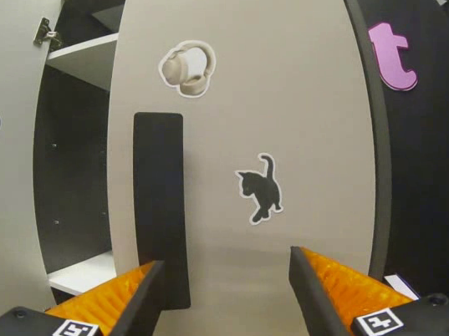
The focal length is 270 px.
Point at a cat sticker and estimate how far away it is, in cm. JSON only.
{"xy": [259, 188], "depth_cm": 22.0}
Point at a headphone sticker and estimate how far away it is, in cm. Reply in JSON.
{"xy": [187, 68], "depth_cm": 23.0}
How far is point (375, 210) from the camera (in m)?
0.216
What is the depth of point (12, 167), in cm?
29.7
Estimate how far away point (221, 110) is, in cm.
22.7
